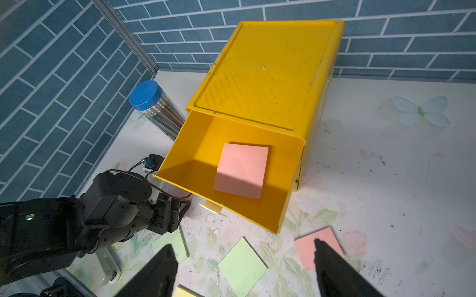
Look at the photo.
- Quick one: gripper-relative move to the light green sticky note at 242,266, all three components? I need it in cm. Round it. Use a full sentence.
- Measured from the fingertips in the gripper frame, the light green sticky note at 242,266 lies 0 centimetres left, 27 centimetres down and 15 centimetres forward.
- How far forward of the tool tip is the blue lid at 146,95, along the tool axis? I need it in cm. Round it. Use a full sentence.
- Along the gripper's pointing direction, the blue lid at 146,95 lies ahead of the fingertips by 29 centimetres.
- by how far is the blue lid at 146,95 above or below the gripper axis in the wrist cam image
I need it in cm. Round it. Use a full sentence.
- Looking through the wrist camera, the vertical separation between the gripper's forward line and the blue lid at 146,95 is 4 centimetres up.
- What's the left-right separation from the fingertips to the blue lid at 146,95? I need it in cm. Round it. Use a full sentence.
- Taken left-right from the claw, the blue lid at 146,95 is located 20 centimetres left.
